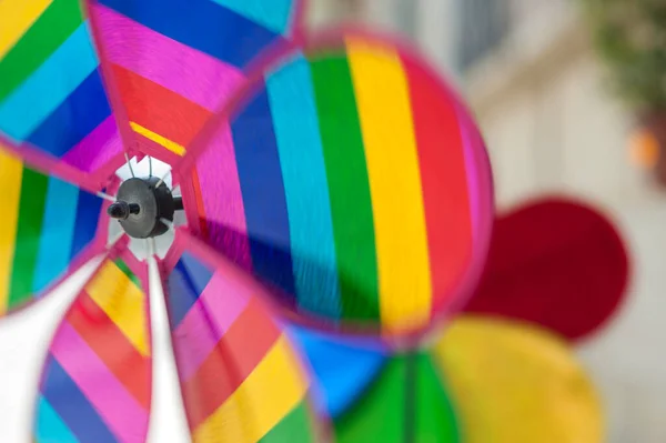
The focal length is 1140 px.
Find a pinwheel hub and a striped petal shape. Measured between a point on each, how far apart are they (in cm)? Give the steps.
Pinwheel hub: pixel (144, 207), depth ≈ 42.7 cm
Striped petal shape: pixel (350, 187), depth ≈ 40.6 cm
Offset across the image ≈ 7.7 cm
Depth offset = 42.7 − 40.6 = 2.1 cm
Total distance = √(offset across the image² + depth offset²) = √(7.7² + 2.1²) = 8.0 cm
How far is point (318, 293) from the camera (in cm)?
41.9
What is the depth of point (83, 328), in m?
0.472
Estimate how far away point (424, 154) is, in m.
0.398
